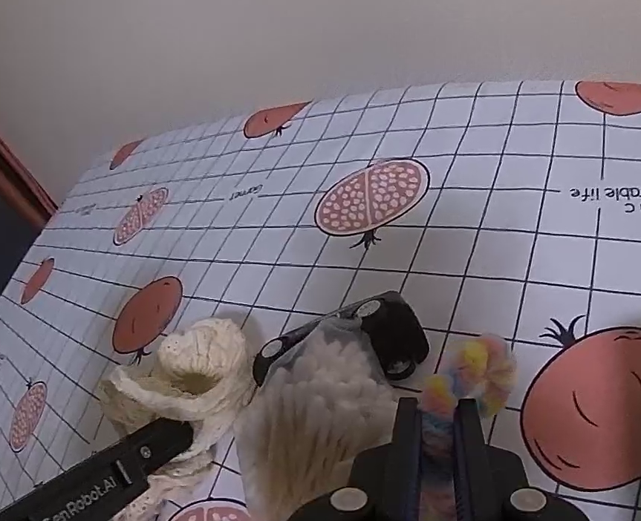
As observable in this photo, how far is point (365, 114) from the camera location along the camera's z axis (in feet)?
1.102

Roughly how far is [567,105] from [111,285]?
14.78 inches

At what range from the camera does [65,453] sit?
27.1 cm

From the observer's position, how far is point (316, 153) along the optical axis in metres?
0.337

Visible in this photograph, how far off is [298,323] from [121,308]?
0.181 meters

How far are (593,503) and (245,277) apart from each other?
22.4 cm

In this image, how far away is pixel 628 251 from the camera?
0.554 ft

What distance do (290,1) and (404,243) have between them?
29.1cm

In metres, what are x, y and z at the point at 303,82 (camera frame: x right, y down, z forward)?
(-0.023, -0.175, 0.430)

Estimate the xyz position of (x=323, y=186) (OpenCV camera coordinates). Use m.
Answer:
(0.001, -0.049, 0.302)

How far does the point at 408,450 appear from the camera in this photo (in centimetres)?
9.1

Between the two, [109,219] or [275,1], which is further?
[109,219]

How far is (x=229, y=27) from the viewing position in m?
0.440

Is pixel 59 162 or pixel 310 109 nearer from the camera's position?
pixel 310 109

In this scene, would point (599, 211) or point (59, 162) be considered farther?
point (59, 162)

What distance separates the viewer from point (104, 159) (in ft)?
2.094

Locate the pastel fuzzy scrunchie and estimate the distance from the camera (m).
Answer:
[474,369], 0.114 m

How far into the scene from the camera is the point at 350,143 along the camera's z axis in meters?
0.322

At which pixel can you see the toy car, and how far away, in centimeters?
(385, 332), 17.3 centimeters
